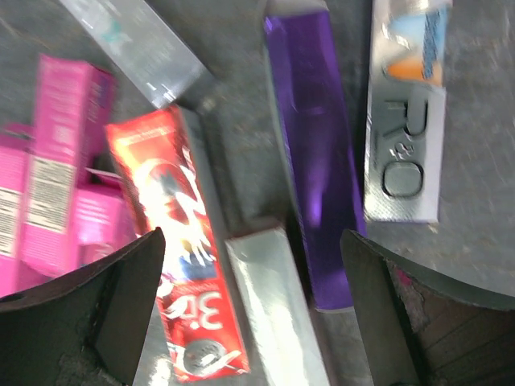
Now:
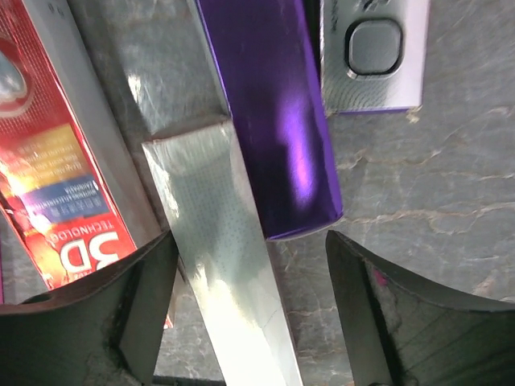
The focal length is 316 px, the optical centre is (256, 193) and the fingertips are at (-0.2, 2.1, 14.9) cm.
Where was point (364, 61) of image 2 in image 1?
[396, 188]
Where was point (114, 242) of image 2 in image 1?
[216, 300]
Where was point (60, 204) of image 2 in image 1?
[186, 269]
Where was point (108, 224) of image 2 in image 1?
[214, 286]
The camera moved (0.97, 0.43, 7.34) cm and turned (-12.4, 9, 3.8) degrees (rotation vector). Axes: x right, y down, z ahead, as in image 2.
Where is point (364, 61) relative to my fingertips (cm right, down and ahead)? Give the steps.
Match in image 1: (396, 188)
Lens distortion: small
Corrected for the turn = (396, 188) rotated by (12.4, -9, -3.8) degrees = (340, 113)
Shift in y = 113 - 61 = 52 px
Pixels from centre = 113 - 193 = -80 px
Depth = (focal length * move down - pixels from centre * move ahead) / shift = (316 * 0.43 - (-80) * 7.34) / 52 = (135.88 - (-587.2)) / 52 = 723.08 / 52 = 13.9 cm
Right of the camera = (x - centre x) * depth / focal length = (364 - 256) * 13.9 / 316 = 4.8 cm
Down from the camera = (y - centre y) * depth / focal length = (61 - 193) * 13.9 / 316 = -5.8 cm
Offset = (right, down, depth) - fingertips = (4.8, -5.8, 13.9) - (-0.2, 2.1, 14.9) = (5.0, -7.9, -1.0) cm
Between the fingers? no
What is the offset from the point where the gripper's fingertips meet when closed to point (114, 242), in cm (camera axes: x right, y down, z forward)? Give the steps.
Match in image 1: (216, 300)
Lens distortion: small
Corrected for the turn = (216, 300) rotated by (12.4, -9, -3.8) degrees = (172, 234)
Shift in x = 172 - 114 = 58 px
Pixels from centre = 172 - 256 = -84 px
Depth = (focal length * move right - pixels from centre * move ahead) / shift = (316 * 0.97 - (-84) * 7.34) / 58 = (306.52 - (-616.56)) / 58 = 923.08 / 58 = 15.9 cm
Right of the camera = (x - centre x) * depth / focal length = (114 - 256) * 15.9 / 316 = -7.1 cm
Down from the camera = (y - centre y) * depth / focal length = (242 - 193) * 15.9 / 316 = 2.5 cm
Offset = (right, down, depth) - fingertips = (-7.1, 2.5, 15.9) - (-0.2, 2.1, 14.9) = (-6.9, 0.4, 1.0) cm
Between the fingers? no
